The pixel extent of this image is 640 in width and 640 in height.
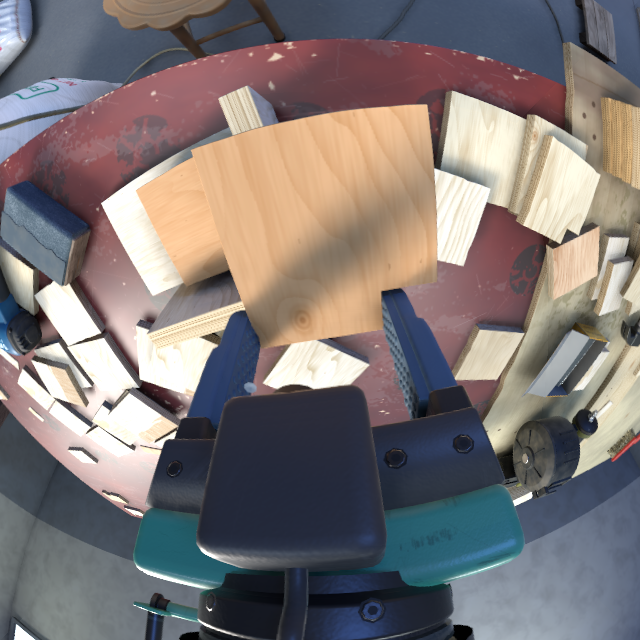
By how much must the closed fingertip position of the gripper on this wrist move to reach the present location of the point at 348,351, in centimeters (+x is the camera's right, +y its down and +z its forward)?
(3.2, 3.6, 18.1)

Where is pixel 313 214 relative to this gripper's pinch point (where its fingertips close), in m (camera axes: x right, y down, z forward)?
(-0.001, -0.034, -0.034)

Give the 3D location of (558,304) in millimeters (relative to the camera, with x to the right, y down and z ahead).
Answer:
(292, -19, 273)

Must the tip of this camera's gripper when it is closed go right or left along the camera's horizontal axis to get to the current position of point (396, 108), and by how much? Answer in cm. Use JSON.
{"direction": "right", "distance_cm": 2.5}

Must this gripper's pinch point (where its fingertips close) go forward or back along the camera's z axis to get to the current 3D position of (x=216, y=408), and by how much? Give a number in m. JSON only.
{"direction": "back", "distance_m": 0.047}

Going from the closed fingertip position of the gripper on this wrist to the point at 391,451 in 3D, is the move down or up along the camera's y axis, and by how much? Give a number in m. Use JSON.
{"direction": "down", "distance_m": 0.029}

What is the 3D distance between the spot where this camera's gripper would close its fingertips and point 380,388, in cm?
25.6

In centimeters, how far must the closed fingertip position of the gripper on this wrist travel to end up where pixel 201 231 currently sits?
11.3

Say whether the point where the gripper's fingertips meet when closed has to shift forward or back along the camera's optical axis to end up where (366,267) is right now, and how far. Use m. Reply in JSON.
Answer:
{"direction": "back", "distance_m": 0.022}

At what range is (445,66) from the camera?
6.00 inches

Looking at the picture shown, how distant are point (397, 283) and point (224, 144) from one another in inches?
3.18

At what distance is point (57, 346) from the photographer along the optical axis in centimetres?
29.2

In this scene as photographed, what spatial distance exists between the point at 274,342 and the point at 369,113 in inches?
3.84

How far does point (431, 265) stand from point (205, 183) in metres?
0.09

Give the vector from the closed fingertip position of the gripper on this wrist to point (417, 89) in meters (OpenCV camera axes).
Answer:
(0.077, -0.177, 0.039)

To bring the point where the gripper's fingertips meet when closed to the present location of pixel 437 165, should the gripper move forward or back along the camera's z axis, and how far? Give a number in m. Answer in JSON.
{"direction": "forward", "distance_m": 0.072}

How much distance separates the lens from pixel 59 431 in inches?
18.19

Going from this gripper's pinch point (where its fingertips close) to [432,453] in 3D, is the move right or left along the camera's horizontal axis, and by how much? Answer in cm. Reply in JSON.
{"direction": "right", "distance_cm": 2.3}

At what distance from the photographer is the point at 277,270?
106 millimetres

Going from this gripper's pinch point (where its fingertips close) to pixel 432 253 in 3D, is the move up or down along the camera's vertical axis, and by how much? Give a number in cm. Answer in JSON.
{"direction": "up", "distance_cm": 2.3}
